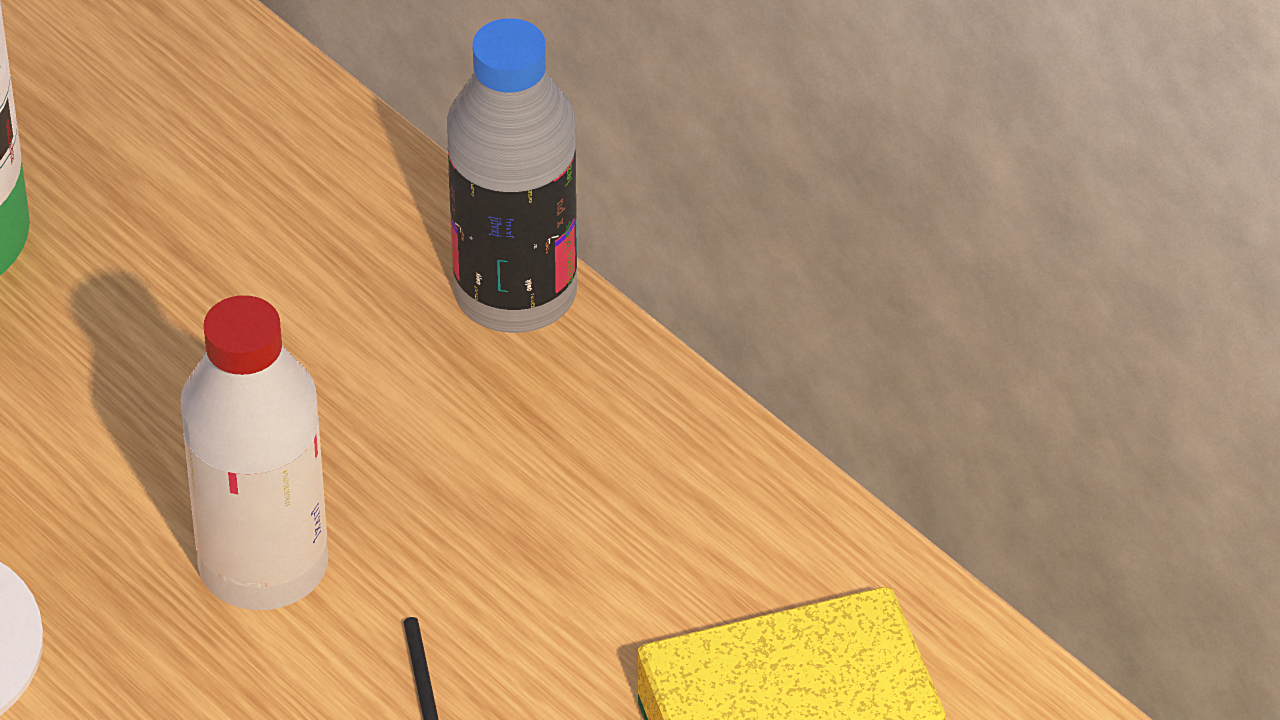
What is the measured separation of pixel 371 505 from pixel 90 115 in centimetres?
26.1

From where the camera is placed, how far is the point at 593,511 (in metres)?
2.044

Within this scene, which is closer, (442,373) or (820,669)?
(820,669)

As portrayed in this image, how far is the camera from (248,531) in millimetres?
1971

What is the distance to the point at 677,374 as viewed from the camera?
209.3cm

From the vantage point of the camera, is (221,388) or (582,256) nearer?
(221,388)

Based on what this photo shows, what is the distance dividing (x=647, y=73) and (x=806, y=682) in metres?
0.723

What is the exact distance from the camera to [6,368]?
2095mm

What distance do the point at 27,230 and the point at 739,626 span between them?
39.4cm

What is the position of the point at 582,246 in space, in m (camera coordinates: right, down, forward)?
(-0.032, -0.064, 2.765)

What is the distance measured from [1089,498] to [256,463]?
2.208 feet

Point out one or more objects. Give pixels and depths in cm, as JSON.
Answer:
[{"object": "bottle", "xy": [512, 184], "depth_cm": 203.7}]

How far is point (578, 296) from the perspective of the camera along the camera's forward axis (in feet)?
6.962

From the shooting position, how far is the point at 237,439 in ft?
6.333

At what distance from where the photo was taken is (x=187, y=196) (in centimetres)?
216.0

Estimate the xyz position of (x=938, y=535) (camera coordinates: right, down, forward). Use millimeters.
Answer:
(160, 94, 2633)

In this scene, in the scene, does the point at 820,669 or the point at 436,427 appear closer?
the point at 820,669

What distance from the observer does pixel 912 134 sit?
2.435 meters
